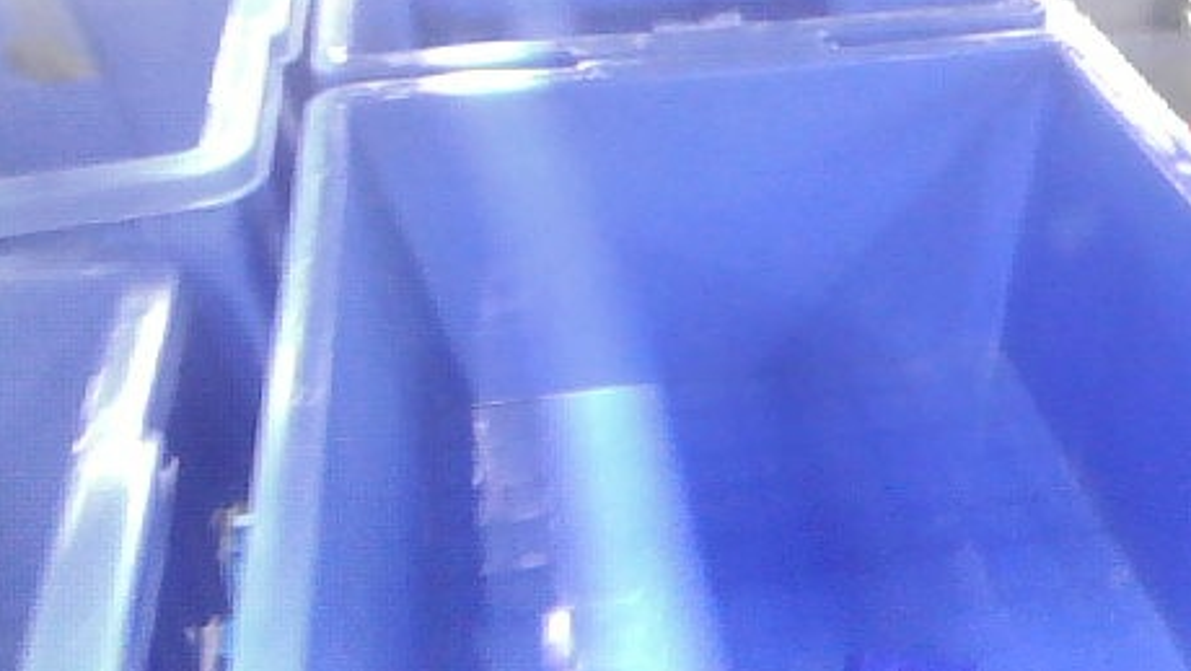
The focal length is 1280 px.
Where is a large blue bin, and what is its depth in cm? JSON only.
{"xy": [462, 6], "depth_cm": 92.1}
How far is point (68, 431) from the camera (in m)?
0.479
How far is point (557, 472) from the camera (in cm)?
61.4
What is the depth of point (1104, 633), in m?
0.535
